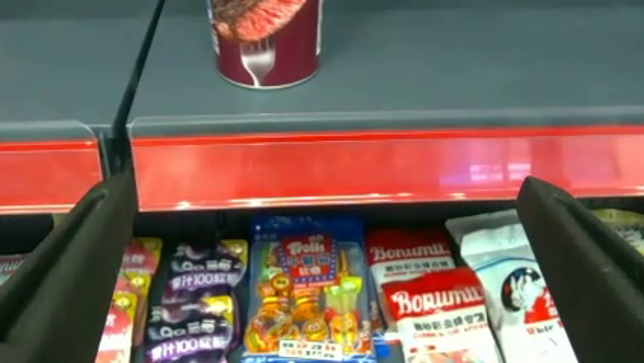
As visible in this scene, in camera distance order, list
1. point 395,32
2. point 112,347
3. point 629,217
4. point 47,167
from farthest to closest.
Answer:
point 629,217, point 112,347, point 395,32, point 47,167

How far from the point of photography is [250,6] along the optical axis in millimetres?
255

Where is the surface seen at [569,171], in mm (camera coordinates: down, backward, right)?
(-5, -278, 134)

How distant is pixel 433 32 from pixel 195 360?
426 mm

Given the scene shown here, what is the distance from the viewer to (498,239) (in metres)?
0.66

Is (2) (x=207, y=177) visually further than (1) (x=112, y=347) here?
No

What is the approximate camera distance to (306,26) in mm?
270

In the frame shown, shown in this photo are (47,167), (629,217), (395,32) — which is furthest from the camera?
(629,217)

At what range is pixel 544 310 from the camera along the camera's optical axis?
1.995 feet

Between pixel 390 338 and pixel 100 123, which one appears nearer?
pixel 100 123

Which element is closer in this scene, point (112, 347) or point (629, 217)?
point (112, 347)

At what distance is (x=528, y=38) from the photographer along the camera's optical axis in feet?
1.14

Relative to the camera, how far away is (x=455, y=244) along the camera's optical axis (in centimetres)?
68.0

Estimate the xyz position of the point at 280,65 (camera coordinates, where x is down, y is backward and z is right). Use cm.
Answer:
(-6.3, -27.6, -2.3)

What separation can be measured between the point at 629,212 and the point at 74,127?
2.693ft

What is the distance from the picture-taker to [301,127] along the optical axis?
256 mm

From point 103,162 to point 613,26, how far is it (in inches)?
13.93

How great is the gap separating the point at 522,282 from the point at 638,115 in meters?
0.38

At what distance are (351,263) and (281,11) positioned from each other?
1.441 ft

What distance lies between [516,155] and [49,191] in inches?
9.77

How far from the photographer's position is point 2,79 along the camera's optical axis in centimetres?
28.5

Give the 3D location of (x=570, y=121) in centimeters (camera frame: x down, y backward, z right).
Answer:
(-3.1, -27.3, 13.2)

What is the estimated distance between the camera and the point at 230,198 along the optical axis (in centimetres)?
26.0
